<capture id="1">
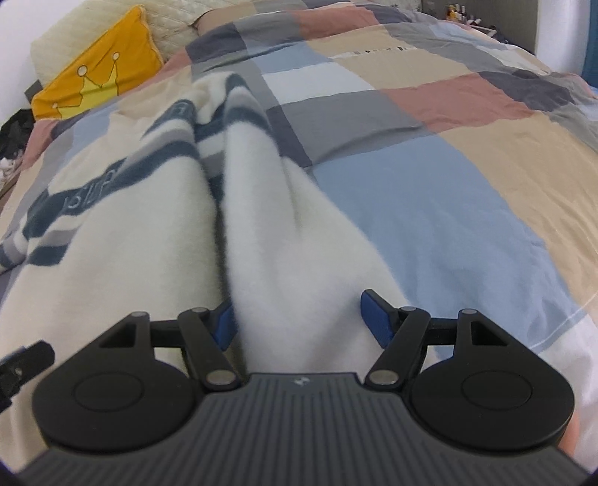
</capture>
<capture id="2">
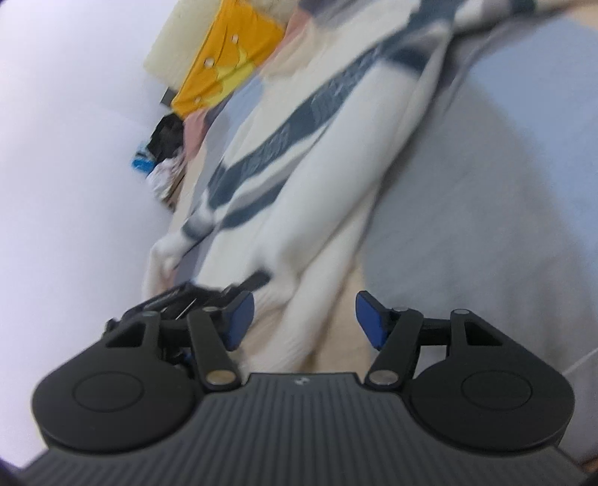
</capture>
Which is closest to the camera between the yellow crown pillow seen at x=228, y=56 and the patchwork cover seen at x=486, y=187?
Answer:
The patchwork cover.
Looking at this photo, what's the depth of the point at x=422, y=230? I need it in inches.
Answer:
7.5 in.
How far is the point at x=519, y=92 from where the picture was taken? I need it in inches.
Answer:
6.0 in.
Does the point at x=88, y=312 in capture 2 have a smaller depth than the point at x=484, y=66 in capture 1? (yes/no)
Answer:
No.
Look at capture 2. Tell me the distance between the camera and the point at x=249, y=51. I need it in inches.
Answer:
34.3 in.
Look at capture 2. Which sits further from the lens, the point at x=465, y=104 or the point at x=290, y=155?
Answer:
The point at x=290, y=155.
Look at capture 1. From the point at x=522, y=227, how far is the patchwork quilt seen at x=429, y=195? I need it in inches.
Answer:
3.6 in.
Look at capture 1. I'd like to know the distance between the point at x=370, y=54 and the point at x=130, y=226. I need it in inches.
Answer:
23.6 in.
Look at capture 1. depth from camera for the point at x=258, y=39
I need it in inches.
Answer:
25.4 in.
